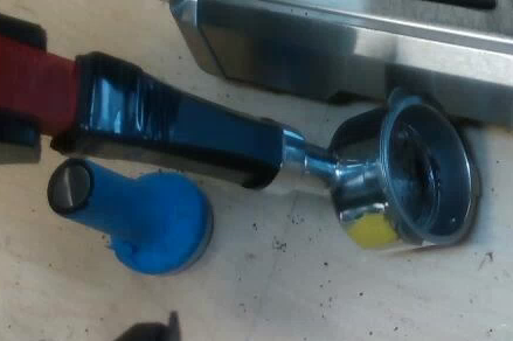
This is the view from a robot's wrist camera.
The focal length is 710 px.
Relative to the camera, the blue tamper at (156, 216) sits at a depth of 32.9 cm.
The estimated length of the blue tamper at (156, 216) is 7.4 cm.
